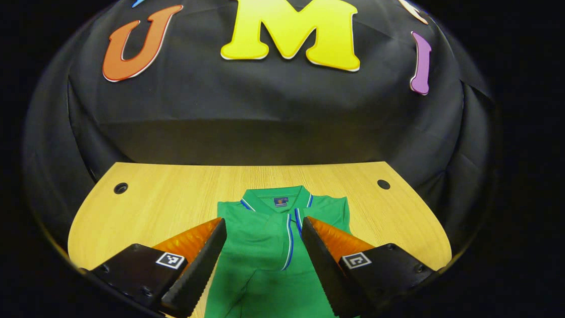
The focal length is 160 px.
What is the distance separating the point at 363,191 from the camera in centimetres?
42.4

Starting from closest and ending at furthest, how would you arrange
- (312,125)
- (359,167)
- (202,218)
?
1. (202,218)
2. (312,125)
3. (359,167)

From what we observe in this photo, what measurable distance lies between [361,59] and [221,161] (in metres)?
0.522

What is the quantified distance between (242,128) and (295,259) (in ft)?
1.180

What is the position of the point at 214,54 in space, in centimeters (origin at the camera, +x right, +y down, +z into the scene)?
(-14.7, -27.1, 26.8)

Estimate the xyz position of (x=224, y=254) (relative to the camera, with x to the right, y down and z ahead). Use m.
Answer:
(-0.098, 0.193, 0.226)

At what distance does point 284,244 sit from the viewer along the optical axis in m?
0.262

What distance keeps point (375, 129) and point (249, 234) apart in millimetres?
492

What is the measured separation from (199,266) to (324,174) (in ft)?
1.516

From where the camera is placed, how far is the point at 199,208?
318 millimetres

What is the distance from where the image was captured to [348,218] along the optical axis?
327 millimetres

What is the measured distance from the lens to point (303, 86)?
35.5cm

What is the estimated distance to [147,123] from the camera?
0.326 m

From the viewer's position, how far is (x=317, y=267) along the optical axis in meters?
0.091

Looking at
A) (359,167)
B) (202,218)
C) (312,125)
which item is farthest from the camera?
(359,167)

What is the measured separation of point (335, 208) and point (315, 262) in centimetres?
27.8

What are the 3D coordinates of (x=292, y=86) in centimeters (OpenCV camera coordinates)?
(2.8, -19.6, 35.1)

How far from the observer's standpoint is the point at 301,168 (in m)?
0.505

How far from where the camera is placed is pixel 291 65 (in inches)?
12.54

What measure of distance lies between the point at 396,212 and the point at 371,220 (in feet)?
0.343

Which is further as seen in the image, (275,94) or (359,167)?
(359,167)

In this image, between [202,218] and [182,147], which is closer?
[202,218]

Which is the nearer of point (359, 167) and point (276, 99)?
point (276, 99)
